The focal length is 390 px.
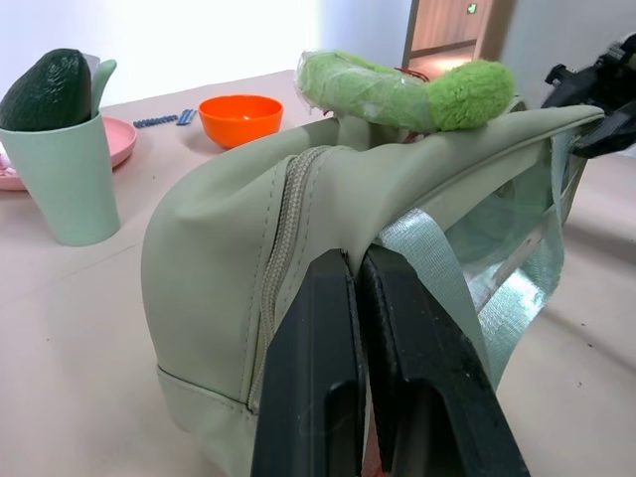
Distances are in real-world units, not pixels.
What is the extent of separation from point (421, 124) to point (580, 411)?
0.21 meters

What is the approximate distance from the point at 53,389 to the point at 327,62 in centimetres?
23.3

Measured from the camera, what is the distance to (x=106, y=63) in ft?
0.97

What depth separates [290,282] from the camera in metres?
0.12

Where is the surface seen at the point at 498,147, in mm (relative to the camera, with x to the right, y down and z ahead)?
(61, -32, 133)

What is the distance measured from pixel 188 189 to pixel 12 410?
0.18 m

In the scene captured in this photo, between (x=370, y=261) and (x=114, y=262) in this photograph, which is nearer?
(x=370, y=261)

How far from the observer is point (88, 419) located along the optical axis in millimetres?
209

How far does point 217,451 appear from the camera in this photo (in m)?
0.17

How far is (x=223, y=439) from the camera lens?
0.523 feet

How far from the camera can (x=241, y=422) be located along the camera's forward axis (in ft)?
0.49

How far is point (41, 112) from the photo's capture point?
0.27m

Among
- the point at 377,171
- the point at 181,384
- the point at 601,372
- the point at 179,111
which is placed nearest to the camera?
the point at 377,171

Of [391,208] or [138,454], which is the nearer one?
[391,208]

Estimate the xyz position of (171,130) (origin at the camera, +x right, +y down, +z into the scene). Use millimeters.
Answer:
(-214, -158, 563)

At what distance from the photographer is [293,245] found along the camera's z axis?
0.12 metres

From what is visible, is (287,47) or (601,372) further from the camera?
(287,47)

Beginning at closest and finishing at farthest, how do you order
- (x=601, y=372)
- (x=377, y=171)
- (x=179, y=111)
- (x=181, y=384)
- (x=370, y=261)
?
1. (x=370, y=261)
2. (x=377, y=171)
3. (x=181, y=384)
4. (x=601, y=372)
5. (x=179, y=111)

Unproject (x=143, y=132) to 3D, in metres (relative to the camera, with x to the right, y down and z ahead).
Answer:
(-0.250, -0.153, 0.553)

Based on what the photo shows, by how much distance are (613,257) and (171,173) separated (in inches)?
18.39

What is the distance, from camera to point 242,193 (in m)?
0.13

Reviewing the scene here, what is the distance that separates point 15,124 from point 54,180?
44 millimetres

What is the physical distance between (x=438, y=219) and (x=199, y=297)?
86 millimetres
